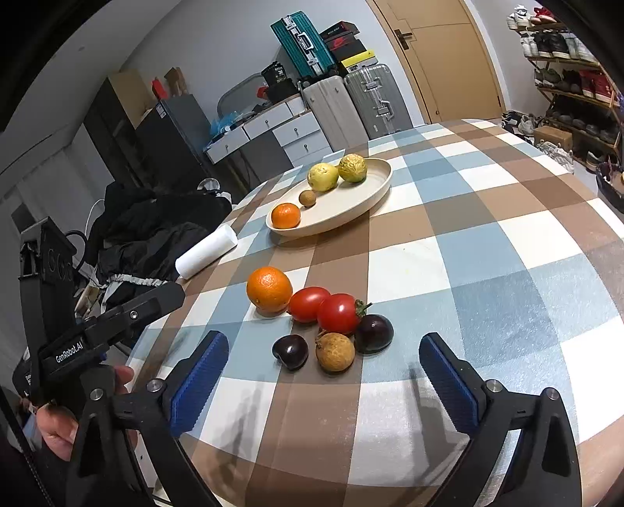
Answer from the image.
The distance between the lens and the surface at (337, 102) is 69.3 inches.
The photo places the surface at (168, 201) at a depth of 31.7 inches.
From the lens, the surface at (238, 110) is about 86.2 inches away.
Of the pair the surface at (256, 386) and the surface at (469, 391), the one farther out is the surface at (256, 386).
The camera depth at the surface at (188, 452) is 5.5 inches.
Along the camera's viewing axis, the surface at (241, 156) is 100.8 inches out.
